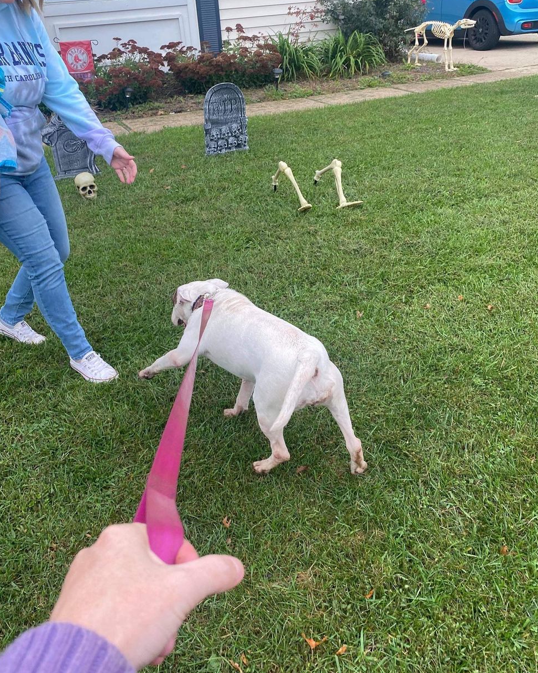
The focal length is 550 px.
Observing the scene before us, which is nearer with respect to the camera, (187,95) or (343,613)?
(343,613)

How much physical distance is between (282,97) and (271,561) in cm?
982

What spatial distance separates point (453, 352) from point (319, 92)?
8757 mm

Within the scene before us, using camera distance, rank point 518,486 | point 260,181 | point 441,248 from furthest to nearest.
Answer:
point 260,181 → point 441,248 → point 518,486

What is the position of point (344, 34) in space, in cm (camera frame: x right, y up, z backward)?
(165, 662, -1208)

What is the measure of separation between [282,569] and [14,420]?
1784 millimetres

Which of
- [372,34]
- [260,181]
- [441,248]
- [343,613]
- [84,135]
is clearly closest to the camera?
[343,613]

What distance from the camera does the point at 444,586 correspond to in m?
2.07

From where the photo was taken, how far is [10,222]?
2821mm

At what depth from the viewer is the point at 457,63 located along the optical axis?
39.2 feet

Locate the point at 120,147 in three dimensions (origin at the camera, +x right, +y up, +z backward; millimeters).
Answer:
(-871, 1107, -3226)

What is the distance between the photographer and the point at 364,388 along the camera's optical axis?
123 inches

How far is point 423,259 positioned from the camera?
436 centimetres

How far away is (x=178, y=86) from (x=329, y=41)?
353cm

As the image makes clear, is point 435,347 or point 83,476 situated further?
point 435,347

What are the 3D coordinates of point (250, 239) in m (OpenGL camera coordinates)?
(-0.16, 0.86, -4.91)

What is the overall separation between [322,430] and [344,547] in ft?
2.47

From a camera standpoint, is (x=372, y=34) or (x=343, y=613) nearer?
(x=343, y=613)

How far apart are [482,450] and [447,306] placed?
138 centimetres

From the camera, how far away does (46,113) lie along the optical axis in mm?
9144

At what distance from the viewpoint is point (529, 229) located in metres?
4.61

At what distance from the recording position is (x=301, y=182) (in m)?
5.96

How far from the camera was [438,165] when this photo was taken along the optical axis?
6180 millimetres
